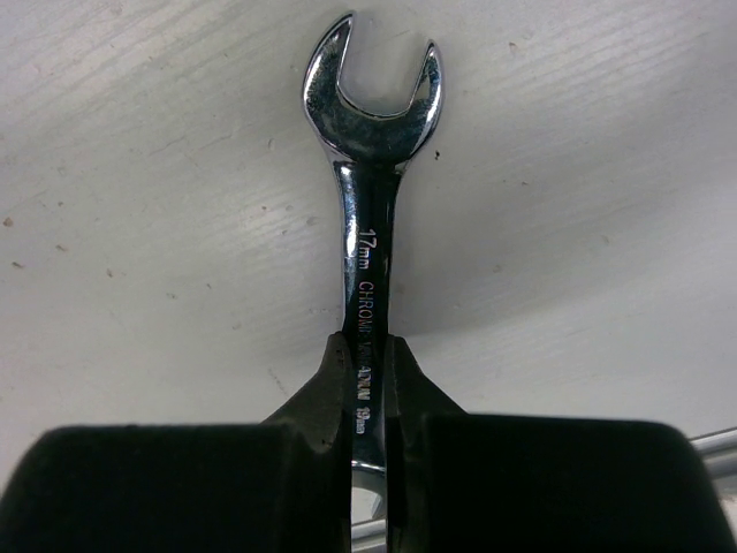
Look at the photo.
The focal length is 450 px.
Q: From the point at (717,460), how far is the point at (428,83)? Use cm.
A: 19.3 cm
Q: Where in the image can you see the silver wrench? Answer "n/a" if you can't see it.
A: (366,207)
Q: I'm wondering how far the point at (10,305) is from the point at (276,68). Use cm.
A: 12.5 cm
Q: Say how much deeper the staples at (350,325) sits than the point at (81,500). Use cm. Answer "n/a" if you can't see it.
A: n/a
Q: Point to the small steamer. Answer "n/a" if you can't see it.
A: n/a
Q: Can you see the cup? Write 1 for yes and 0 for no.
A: 0
